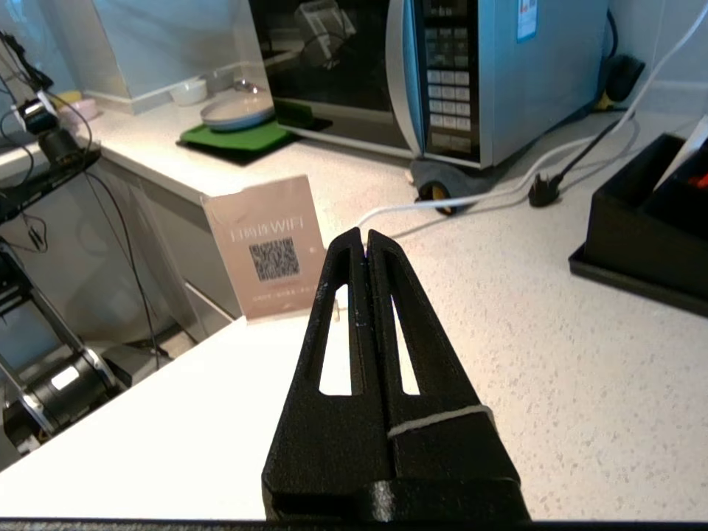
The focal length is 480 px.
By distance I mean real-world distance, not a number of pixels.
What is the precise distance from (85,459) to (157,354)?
1059mm

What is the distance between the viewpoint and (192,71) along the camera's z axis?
1.458 m

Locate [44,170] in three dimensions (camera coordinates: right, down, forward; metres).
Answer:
(-0.788, -0.242, 1.166)

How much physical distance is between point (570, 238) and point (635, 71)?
40.4 centimetres

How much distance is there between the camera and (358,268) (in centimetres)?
10.6

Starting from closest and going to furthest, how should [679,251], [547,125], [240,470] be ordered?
[240,470], [679,251], [547,125]

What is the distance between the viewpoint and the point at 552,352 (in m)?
0.430

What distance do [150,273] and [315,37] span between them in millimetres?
1117

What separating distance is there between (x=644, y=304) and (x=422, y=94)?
383 millimetres

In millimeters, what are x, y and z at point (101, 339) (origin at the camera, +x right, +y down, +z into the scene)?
(-883, 259, 1610)

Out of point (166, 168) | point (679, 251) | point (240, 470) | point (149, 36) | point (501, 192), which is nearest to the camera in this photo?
point (240, 470)

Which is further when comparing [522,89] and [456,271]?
[522,89]

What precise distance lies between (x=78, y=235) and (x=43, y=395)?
607mm

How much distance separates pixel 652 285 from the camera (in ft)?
1.492

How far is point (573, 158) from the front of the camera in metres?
0.682

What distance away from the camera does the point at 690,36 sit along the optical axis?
0.728 metres

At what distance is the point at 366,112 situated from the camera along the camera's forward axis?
757 millimetres

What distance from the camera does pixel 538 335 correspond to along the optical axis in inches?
17.66

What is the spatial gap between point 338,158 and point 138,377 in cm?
91.4

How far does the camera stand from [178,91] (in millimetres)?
1366

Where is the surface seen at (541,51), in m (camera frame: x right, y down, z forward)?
(0.251, -0.288, 0.662)

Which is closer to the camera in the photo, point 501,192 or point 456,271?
point 456,271
